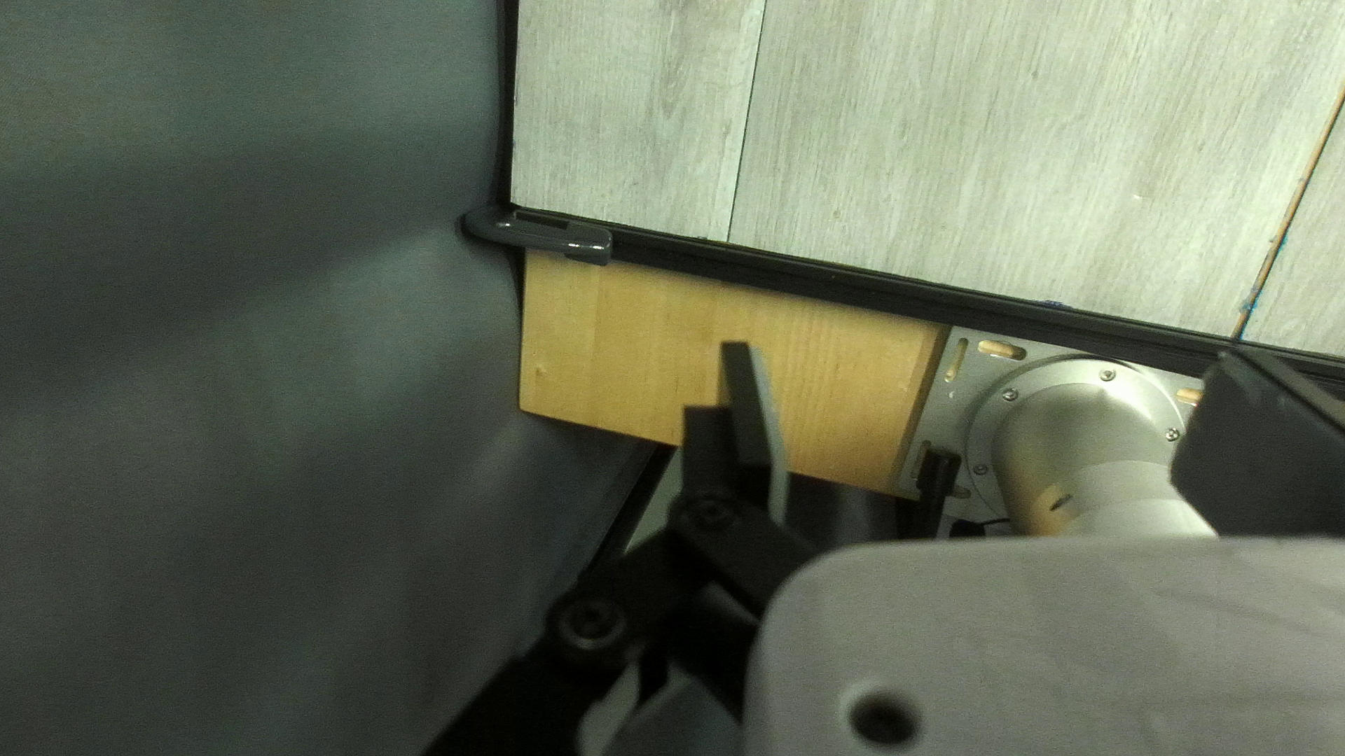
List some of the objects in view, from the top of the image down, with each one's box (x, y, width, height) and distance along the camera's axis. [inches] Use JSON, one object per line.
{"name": "light wooden board", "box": [730, 0, 615, 335], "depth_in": 16.8}
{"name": "light wooden board", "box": [512, 0, 251, 241], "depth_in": 19.3}
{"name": "light wooden board", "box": [1244, 121, 101, 235], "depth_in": 17.1}
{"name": "light wooden board", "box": [520, 252, 426, 238], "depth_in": 21.8}

